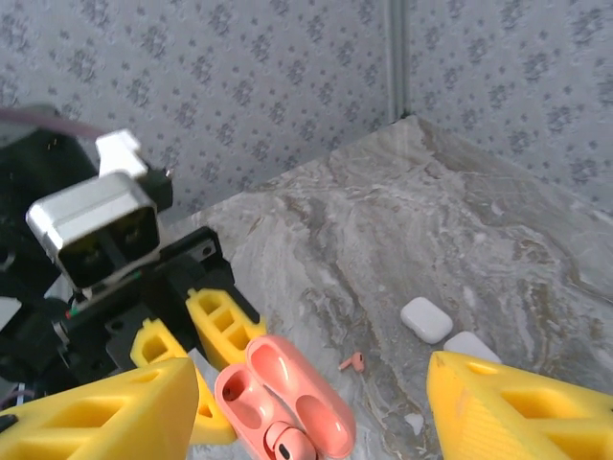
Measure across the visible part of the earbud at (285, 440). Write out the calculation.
Physical size ≈ 1.8 cm
Opposite edges: (264, 440), (309, 440)
Size in the image = 309 - 264 = 45 px
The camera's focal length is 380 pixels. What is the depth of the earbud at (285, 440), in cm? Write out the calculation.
Distance from the camera = focal length · physical size / size in the image = 380 · 1.8 / 45 = 15.2 cm
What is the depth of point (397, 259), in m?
0.556
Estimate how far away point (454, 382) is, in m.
0.078
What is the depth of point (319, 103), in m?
0.802
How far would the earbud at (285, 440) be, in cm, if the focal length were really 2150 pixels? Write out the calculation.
Distance from the camera = focal length · physical size / size in the image = 2150 · 1.8 / 45 = 86.0 cm
